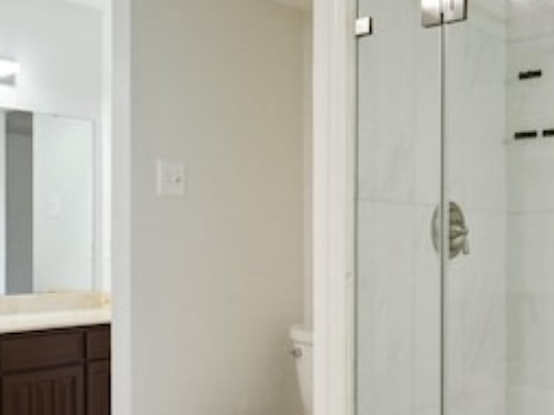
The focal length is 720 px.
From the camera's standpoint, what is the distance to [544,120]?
221 centimetres

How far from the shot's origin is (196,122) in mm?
2752

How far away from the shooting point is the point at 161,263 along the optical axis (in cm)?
260

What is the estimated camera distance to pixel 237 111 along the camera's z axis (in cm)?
291

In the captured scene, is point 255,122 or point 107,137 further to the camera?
point 107,137

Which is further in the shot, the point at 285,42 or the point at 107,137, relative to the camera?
the point at 107,137

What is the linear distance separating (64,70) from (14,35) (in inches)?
12.9

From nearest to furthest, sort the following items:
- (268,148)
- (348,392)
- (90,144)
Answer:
1. (348,392)
2. (268,148)
3. (90,144)

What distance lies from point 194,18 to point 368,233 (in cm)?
126

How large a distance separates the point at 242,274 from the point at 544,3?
149cm

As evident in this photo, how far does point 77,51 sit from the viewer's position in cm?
428

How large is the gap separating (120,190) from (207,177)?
0.38 m

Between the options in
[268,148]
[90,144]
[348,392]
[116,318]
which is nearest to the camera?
[348,392]

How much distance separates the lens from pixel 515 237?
221cm

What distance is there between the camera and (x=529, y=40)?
2.20 metres

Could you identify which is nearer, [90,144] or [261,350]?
[261,350]

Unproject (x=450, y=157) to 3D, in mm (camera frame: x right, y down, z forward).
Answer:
(501, -141, 2047)

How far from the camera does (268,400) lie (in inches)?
117

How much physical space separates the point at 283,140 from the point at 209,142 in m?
0.42

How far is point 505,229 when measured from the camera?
221cm

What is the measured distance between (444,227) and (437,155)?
0.67ft

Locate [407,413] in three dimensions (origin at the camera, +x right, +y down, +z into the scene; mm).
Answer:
(369, 582, 1972)

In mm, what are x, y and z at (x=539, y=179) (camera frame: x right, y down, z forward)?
(818, -86, 2204)
